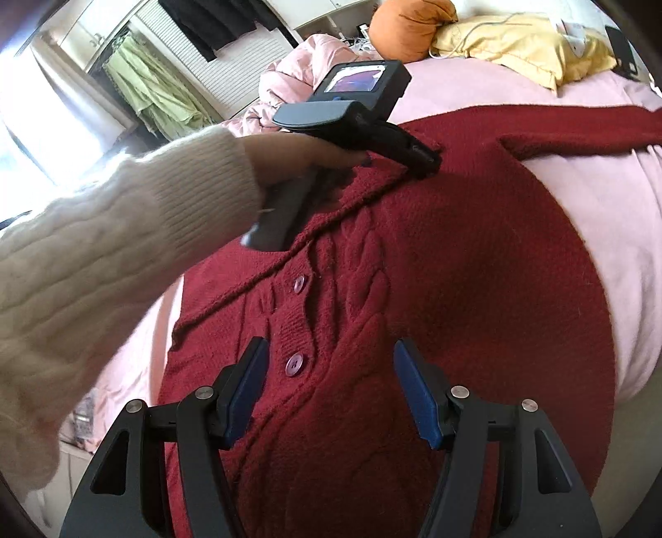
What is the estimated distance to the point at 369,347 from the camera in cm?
17.0

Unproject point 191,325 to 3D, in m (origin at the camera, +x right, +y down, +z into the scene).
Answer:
(-0.219, 0.076, 0.357)

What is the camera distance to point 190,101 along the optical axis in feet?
3.740

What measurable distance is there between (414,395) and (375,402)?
69 mm

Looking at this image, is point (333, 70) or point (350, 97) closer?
point (350, 97)

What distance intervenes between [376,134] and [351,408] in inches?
7.60

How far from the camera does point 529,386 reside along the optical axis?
0.106m

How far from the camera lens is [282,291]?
282 mm

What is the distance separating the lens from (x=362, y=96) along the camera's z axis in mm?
166

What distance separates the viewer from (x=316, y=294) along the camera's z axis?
241 mm

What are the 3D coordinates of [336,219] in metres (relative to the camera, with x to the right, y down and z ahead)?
(0.008, -0.069, 0.299)

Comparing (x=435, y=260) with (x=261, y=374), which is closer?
(x=261, y=374)

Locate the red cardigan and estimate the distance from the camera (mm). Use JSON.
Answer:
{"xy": [455, 269], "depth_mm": 172}

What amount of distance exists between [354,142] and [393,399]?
6.96 inches

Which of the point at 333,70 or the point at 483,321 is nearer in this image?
the point at 483,321

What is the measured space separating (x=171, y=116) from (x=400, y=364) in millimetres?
1781

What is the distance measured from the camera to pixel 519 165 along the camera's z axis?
0.179m

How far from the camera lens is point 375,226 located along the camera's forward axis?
26.0 centimetres
